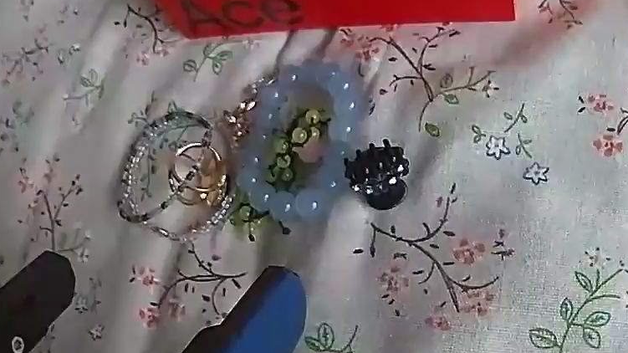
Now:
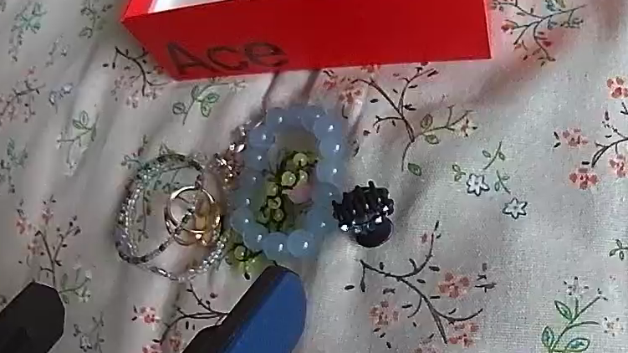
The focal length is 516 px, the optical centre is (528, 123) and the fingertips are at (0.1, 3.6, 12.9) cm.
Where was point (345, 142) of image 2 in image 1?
[360, 101]
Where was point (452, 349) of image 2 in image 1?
[465, 318]
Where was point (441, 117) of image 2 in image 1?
[461, 77]
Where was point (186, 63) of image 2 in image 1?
[199, 20]
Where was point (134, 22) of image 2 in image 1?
out of view
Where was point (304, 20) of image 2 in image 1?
out of view
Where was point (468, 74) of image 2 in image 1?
[492, 34]
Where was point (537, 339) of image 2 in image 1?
[555, 311]
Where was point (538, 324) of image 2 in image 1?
[556, 295]
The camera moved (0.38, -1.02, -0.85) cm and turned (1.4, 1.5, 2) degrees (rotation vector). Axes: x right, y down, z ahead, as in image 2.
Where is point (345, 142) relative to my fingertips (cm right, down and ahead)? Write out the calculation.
Match in image 1: (360, 101)
Lens distortion: too large to triangulate
Estimated depth ≈ 21.6 cm
Right of the camera ≈ -8.0 cm
Down from the camera ≈ 0.8 cm
From the fingertips = (right, down, depth) - fingertips = (-8.0, 0.8, 21.6) - (0.1, 3.6, 12.9) = (-8.1, -2.8, 8.7) cm
Is that point where the fingertips would close? no
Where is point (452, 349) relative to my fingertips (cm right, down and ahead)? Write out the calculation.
Match in image 1: (465, 318)
Lens distortion: too large to triangulate
Estimated depth ≈ 17.1 cm
Right of the camera ≈ -2.7 cm
Down from the camera ≈ 8.1 cm
From the fingertips = (right, down, depth) - fingertips = (-2.7, 8.1, 17.1) - (0.1, 3.6, 12.9) = (-2.8, 4.5, 4.2) cm
Is that point where the fingertips would close? no
